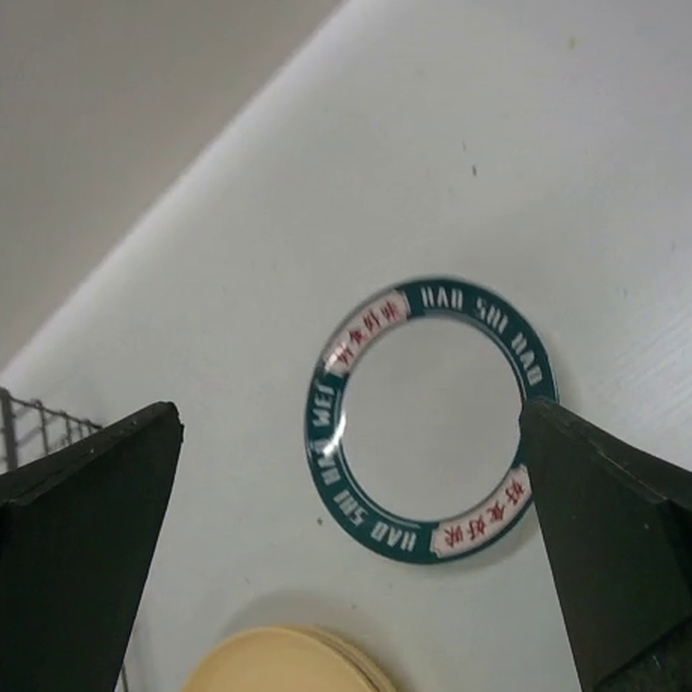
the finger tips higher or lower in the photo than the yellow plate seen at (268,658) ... Higher
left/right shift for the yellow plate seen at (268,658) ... Left: 6.5 cm
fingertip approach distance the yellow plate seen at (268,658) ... 1.1 cm
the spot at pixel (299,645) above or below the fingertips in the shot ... Below
